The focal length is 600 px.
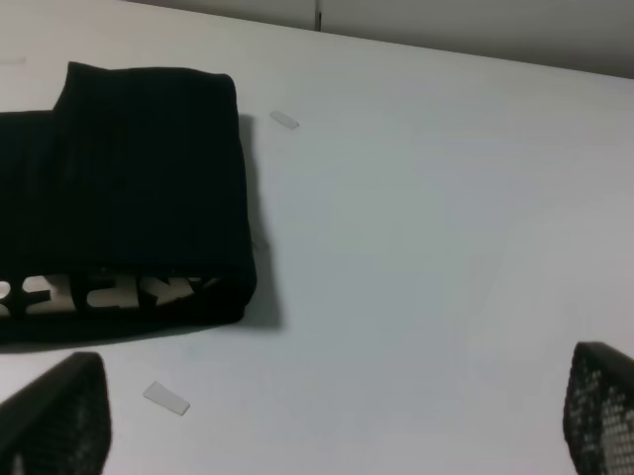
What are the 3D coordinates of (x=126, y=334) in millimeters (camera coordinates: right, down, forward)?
(-129, 65, 406)

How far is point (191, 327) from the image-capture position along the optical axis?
41.8cm

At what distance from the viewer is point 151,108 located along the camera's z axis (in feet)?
1.65

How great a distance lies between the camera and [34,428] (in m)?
0.09

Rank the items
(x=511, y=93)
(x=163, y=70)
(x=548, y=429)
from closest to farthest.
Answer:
(x=548, y=429)
(x=163, y=70)
(x=511, y=93)

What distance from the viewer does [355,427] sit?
380mm

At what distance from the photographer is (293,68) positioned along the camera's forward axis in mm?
635

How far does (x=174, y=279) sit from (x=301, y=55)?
0.33 m

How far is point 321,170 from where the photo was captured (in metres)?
0.54

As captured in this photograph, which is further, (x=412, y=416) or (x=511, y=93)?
(x=511, y=93)

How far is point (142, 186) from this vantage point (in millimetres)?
443

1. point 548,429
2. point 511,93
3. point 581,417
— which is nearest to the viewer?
point 581,417

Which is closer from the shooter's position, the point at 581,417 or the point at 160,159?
the point at 581,417

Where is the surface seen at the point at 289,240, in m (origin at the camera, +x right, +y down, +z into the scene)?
(-0.024, 0.002, 0.480)

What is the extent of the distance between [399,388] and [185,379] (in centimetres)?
14.0

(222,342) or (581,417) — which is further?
(222,342)

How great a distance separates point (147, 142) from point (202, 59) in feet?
0.65

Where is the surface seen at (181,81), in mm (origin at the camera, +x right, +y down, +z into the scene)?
(-120, -136, 529)

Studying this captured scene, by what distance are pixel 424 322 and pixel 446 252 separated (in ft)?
0.23

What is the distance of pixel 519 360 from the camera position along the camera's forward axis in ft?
1.37

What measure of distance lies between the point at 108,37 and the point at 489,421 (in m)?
0.54

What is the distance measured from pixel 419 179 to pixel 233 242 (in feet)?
0.64

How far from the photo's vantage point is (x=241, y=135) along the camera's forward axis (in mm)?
561
